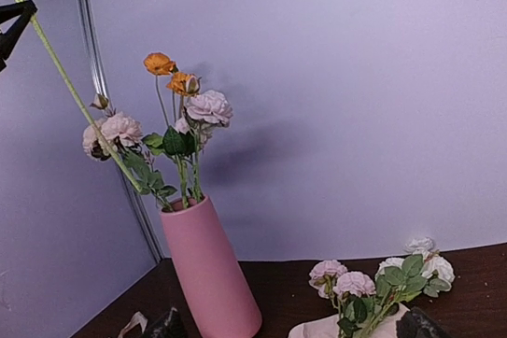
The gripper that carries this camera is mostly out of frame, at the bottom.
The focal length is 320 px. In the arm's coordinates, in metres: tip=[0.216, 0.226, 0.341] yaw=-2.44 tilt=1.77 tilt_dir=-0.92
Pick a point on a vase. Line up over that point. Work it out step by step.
Vase: at (219, 298)
Where the gripper would land: below the picture
Error right in the picture: about -0.174 m
Error up in the picture: about 0.338 m
Picture right, in the arm's axes = (cos(yaw), sin(yaw)) = (cos(-2.44), sin(-2.44)) = (-0.764, -0.645)
Picture up, in the arm's axes = (-sin(yaw), cos(yaw)) = (0.645, -0.764)
Move = error right * picture right + error up * picture up = -0.174 * (-0.764, -0.645) + 0.338 * (0.645, -0.764) = (0.351, -0.146) m
Target = tip + move = (0.216, 0.226) + (0.351, -0.146) = (0.567, 0.080) m
Length of the move = sqrt(0.351^2 + (-0.146)^2) = 0.380 m
Lined up before the move (within 0.02 m)? 0.380 >= 0.02, so no
